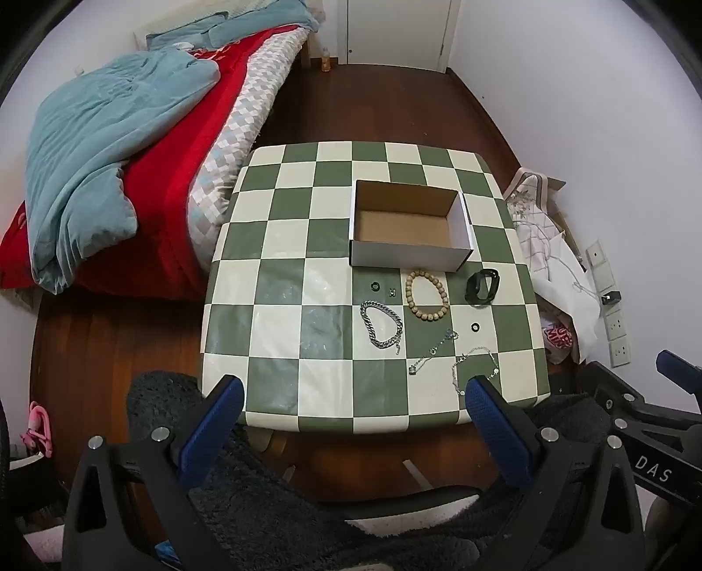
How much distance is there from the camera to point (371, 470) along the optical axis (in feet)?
2.244

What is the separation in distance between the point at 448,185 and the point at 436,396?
41.4 cm

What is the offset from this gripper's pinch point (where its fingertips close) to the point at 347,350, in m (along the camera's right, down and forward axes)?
(-0.008, 0.039, 0.247)

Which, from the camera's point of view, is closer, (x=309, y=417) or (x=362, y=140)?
(x=309, y=417)

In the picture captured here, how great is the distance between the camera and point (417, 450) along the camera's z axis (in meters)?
0.709

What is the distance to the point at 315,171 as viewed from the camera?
0.508 m

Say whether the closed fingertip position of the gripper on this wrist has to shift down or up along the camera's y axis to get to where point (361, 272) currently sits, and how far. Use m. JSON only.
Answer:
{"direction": "up", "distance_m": 0.074}

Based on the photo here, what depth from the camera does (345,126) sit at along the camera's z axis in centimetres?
126.0

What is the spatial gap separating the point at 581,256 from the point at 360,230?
0.912 m

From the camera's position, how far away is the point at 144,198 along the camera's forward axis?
1.374ft

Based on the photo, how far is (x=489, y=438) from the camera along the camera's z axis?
3.19 inches

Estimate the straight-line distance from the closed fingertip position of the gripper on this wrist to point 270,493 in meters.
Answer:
0.251

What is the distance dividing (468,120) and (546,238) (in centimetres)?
114.9

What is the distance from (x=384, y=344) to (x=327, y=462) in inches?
21.14

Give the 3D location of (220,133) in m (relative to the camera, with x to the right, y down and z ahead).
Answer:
(-0.347, -0.429, 0.543)

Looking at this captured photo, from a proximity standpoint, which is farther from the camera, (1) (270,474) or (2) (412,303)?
(2) (412,303)

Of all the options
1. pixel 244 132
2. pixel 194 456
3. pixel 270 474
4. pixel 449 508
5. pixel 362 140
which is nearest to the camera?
pixel 194 456

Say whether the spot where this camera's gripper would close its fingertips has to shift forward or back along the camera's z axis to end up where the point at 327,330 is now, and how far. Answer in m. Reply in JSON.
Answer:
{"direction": "forward", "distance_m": 0.257}

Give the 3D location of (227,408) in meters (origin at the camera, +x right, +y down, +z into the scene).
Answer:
(-0.048, 0.042, 0.088)

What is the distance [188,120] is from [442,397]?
89.9 centimetres

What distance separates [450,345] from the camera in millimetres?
383

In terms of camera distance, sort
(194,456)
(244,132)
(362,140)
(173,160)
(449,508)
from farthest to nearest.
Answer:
(362,140) → (244,132) → (173,160) → (449,508) → (194,456)

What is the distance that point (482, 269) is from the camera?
433mm

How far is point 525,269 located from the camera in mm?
437

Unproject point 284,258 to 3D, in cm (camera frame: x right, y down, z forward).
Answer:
(-11.3, -6.5, 43.0)

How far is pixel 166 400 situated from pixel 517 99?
1783 mm

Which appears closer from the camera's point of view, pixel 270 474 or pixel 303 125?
pixel 270 474
